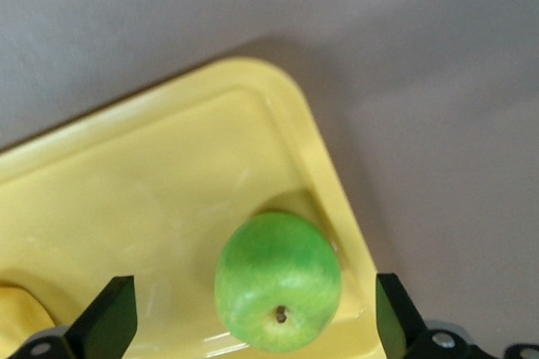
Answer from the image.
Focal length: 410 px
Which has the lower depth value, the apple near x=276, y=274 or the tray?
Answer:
apple
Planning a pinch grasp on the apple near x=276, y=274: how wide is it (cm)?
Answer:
8.0
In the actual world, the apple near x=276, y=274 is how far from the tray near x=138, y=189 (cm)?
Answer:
11.6
